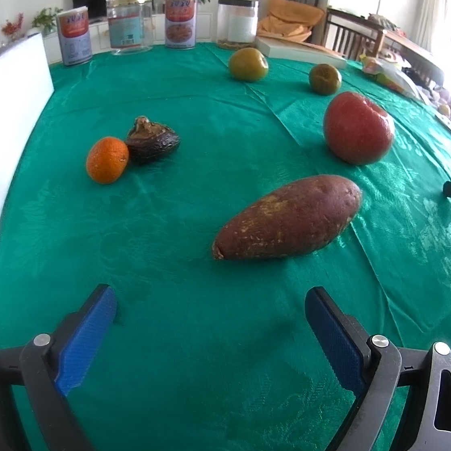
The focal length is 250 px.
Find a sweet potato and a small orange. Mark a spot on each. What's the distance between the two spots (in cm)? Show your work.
Sweet potato: pixel (287, 223), depth: about 11.4 cm
Small orange: pixel (106, 160), depth: about 14.7 cm
Gap across the image: about 11.0 cm
Depth gap = 14.7 - 11.4 = 3.3 cm
Straight-line distance = sqrt(gap across the image^2 + depth gap^2) = sqrt(11.0^2 + 3.3^2) = 11.5 cm
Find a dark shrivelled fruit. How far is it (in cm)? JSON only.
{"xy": [152, 141], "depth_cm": 15.9}
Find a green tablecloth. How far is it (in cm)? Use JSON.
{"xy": [212, 336], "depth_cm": 10.7}
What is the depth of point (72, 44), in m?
0.33
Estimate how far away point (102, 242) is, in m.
0.14
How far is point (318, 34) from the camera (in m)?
1.75
